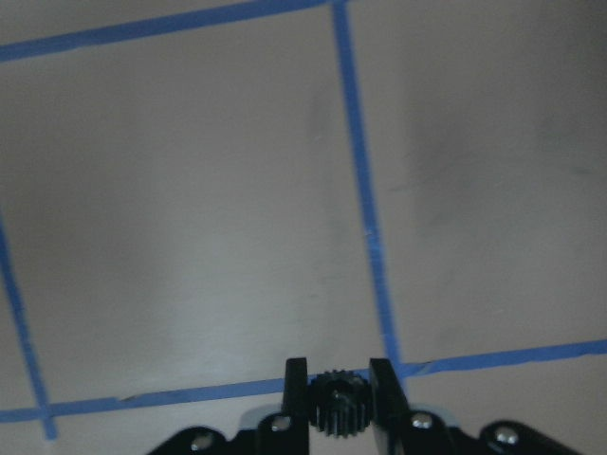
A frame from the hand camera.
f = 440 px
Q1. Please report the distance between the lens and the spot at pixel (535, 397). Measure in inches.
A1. Approximately 11 in

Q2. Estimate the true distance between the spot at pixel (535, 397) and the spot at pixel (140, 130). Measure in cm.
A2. Approximately 31 cm

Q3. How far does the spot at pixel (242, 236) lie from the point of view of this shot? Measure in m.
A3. Approximately 0.28 m

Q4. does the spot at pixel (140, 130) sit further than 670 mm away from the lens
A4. No

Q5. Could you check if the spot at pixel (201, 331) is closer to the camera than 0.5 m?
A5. Yes

